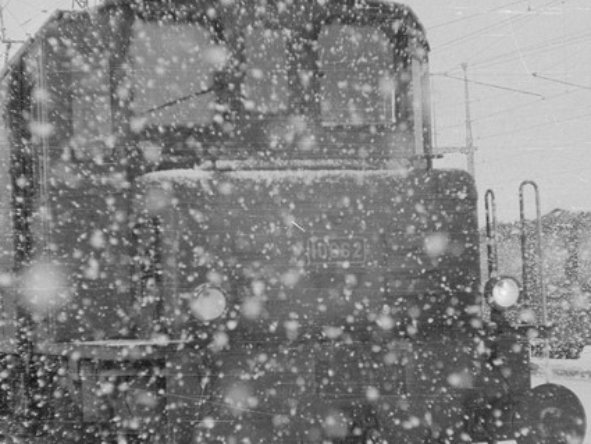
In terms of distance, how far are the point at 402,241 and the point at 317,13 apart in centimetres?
194

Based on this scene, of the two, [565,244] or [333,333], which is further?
[565,244]

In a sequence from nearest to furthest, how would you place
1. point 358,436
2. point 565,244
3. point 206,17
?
point 358,436 < point 206,17 < point 565,244

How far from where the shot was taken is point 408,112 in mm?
7565

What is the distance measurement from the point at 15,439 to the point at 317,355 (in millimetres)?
4567

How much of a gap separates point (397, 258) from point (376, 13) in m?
2.11

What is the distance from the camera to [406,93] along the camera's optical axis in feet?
24.9

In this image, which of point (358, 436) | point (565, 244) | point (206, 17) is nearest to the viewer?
point (358, 436)

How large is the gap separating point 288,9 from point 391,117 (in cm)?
108

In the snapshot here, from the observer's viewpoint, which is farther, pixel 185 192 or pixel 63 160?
pixel 63 160

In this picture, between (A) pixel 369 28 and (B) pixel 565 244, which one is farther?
(B) pixel 565 244

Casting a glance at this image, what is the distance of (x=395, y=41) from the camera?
764 cm

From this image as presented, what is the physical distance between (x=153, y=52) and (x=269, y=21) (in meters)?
0.84

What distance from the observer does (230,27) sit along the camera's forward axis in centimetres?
711

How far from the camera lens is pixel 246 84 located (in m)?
7.09

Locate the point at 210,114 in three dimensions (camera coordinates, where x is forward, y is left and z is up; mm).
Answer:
(7031, 587, 739)

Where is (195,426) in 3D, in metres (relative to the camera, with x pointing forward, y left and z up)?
(5.56, 0.56, -1.14)

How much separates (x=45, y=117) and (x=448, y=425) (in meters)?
3.57

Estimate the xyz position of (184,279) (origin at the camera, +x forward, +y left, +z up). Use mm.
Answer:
(5960, 659, -338)

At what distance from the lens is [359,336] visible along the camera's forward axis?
20.4 ft

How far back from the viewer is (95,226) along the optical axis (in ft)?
23.6

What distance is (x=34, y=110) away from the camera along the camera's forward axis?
24.4 ft

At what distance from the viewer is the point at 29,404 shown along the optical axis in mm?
8175
